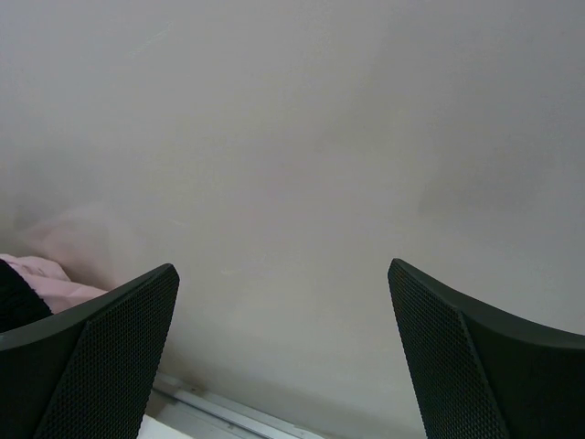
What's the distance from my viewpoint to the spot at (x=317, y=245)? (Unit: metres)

0.220 m

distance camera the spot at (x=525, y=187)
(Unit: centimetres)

15.5 cm

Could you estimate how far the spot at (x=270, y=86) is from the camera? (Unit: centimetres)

19.0 cm

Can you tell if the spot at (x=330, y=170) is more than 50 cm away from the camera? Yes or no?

no

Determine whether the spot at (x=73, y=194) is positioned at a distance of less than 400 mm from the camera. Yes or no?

yes

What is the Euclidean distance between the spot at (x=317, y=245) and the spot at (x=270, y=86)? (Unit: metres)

0.095 m

